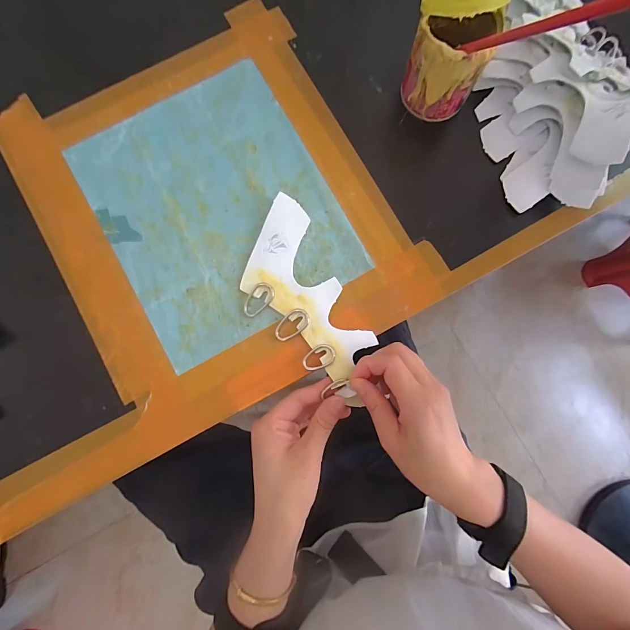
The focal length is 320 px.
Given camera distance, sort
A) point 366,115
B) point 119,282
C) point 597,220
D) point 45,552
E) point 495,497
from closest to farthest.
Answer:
point 495,497 → point 119,282 → point 366,115 → point 45,552 → point 597,220

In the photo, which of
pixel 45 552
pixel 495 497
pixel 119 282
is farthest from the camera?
pixel 45 552

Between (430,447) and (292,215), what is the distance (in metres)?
0.23

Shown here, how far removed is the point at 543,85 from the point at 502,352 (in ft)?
2.94

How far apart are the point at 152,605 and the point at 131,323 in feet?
3.43

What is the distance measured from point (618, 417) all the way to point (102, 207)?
1415 mm

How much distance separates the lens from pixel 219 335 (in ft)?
0.95

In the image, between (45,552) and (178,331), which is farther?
(45,552)

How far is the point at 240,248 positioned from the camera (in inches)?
11.77

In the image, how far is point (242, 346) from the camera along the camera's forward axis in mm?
288

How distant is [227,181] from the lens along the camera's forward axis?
309 millimetres

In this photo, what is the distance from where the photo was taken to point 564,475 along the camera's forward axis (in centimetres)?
94.8

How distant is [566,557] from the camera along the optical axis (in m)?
0.29

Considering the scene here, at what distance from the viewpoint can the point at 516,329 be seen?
1.03 meters

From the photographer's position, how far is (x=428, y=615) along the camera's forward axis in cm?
24.7

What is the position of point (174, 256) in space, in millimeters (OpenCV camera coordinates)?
(-131, -54, 298)

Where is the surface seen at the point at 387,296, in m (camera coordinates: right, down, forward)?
(0.066, -0.017, 0.293)

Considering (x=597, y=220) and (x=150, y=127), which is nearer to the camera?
(x=150, y=127)

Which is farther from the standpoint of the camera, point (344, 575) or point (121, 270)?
point (344, 575)

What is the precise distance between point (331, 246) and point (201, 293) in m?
0.13

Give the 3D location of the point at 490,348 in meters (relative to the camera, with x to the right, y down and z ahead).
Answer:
(0.559, 0.108, 1.026)

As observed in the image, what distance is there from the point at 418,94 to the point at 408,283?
0.18 metres

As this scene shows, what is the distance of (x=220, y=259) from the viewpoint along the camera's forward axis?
298 mm
